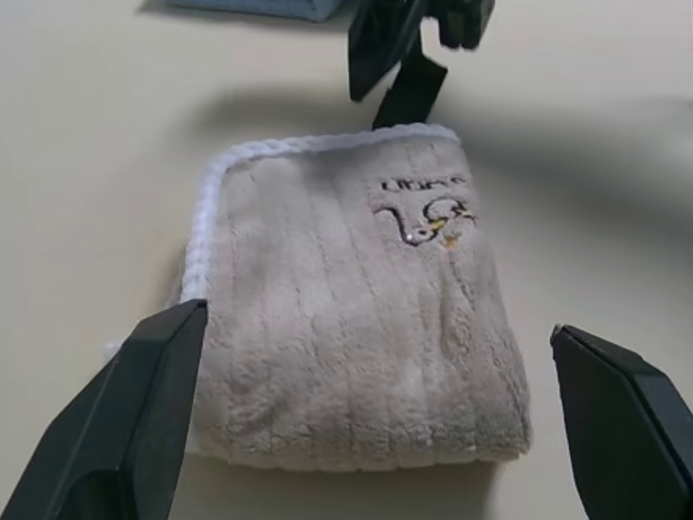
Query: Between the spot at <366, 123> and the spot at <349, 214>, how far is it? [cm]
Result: 12.8 cm
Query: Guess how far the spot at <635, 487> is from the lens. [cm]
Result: 9.1 cm
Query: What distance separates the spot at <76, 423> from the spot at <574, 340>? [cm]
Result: 8.9 cm
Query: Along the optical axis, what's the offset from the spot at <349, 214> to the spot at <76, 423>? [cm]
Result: -19.8 cm
